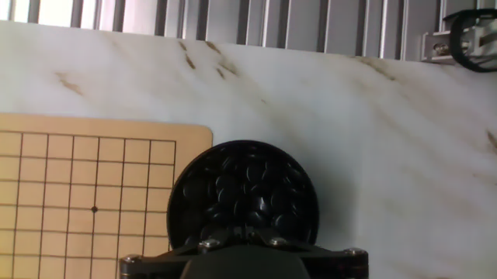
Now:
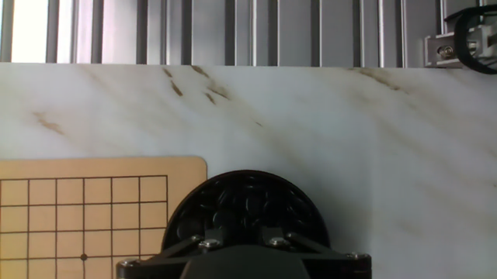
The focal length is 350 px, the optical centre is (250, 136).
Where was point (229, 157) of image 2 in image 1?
[234, 129]
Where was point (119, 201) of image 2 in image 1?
[131, 161]
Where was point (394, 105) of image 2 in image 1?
[389, 94]
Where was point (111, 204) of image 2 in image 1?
[123, 163]
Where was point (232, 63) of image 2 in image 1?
[243, 42]
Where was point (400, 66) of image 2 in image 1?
[398, 58]
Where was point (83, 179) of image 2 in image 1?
[98, 138]
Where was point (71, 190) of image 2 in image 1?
[86, 147]
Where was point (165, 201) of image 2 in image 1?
[173, 165]
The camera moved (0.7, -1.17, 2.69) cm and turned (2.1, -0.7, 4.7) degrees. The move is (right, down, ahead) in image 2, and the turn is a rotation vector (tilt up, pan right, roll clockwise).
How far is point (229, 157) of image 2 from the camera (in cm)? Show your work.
Match in image 1: (234, 129)
Lens distortion: small
With the camera's turn undone = (234, 129) rotated by (-2.1, 0.7, -4.7) degrees = (238, 143)
Parallax in y = 143 − 157 = -14 px
Pixels from centre = 143 − 136 = 7 px
Depth = (focal length × move down − pixels from centre × move ahead) / parallax = (350 × (-1.17) − 7 × 2.69) / (-14) = (-409.5 − 18.83) / (-14) = -428.33 / (-14) = 30.6 cm
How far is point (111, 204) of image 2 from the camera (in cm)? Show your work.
Match in image 1: (123, 163)
Lens distortion: small
With the camera's turn undone = (123, 163) rotated by (-2.1, 0.7, -4.7) degrees = (130, 186)
Parallax in x = 130 − 111 = 19 px
Pixels from centre = 130 − 250 = -120 px
Depth = (focal length × move right − pixels from centre × move ahead) / parallax = (350 × 0.7 − (-120) × 2.69) / 19 = (245 − (-322.8)) / 19 = 567.8 / 19 = 29.9 cm
